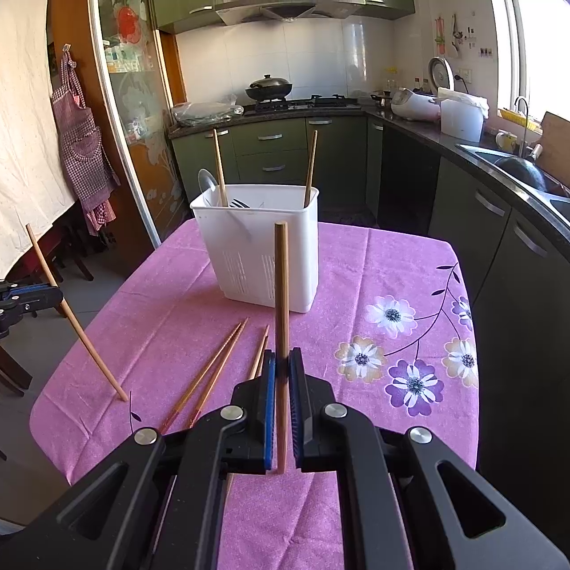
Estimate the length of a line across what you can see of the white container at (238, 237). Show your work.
Actual span ≈ 16.0 cm
Opposite edges: (254, 184), (254, 303)
Apparent span = 303 − 184 = 119 px
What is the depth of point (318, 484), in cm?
21.0
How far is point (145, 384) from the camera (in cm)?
31.0
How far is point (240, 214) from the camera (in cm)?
27.9
